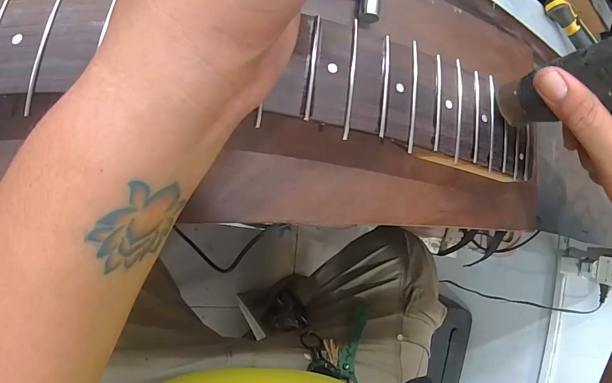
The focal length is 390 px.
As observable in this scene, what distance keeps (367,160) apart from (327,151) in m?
0.03

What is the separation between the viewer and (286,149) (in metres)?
0.20

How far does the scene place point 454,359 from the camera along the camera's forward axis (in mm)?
895

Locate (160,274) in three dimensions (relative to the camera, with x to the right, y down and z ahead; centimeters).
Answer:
(-17.7, 9.1, 43.6)

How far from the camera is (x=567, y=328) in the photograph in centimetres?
67.7

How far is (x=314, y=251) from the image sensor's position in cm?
104.9

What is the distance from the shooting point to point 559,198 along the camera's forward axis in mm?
342

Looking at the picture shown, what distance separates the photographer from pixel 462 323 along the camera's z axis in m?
0.92

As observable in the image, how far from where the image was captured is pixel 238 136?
0.637 feet

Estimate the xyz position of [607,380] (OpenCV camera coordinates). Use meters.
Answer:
(0.263, 0.151, 0.232)

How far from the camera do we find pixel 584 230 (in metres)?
0.36

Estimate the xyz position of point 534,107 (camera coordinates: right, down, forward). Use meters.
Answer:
(0.137, -0.059, 0.208)

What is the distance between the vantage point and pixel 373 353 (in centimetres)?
46.9

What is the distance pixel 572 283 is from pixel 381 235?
1.556 ft
